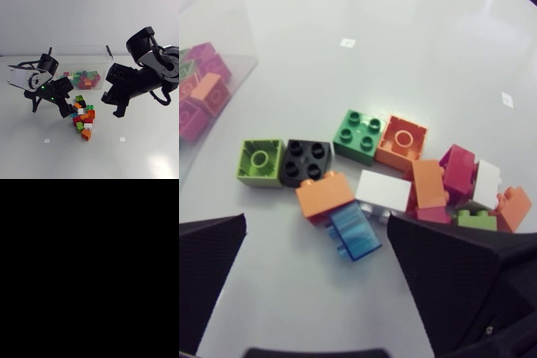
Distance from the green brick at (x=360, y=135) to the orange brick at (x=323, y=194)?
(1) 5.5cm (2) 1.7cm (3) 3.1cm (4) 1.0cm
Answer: 1
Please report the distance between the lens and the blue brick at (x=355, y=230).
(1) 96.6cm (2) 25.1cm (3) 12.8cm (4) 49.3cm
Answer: 3
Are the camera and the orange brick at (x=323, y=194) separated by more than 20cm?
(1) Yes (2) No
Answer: 2
